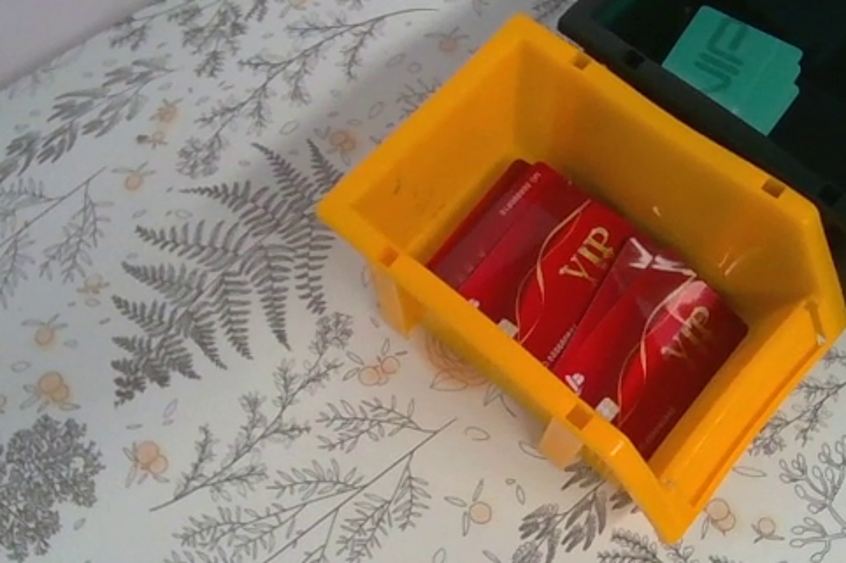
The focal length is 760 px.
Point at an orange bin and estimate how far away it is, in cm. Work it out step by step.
Pixel: (532, 106)
Edges: (407, 119), (777, 406)
Apparent span = sqrt((777 - 407)**2 + (406 - 119)**2) = 468 px
Actual span ~ 18.3 cm
Depth = focal length * actual span / apparent span = 760 * 18.3 / 468 = 29.7 cm
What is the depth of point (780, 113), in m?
0.367
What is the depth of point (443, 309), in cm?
27.0
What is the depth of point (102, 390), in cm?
34.8
